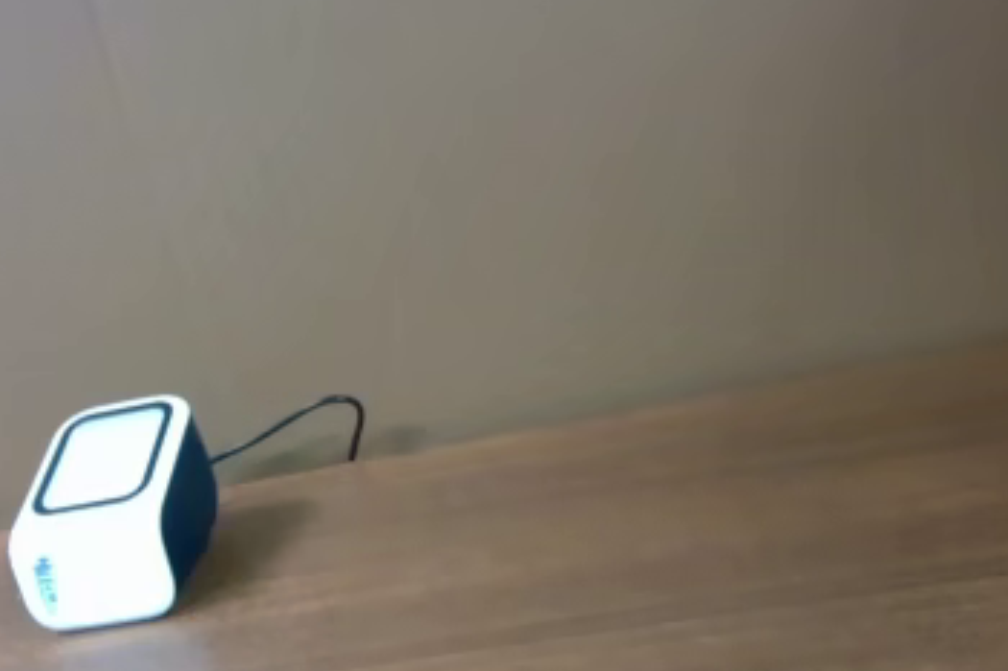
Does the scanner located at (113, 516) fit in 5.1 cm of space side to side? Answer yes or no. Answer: no
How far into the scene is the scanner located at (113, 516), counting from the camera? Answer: 49.7 cm from the camera.
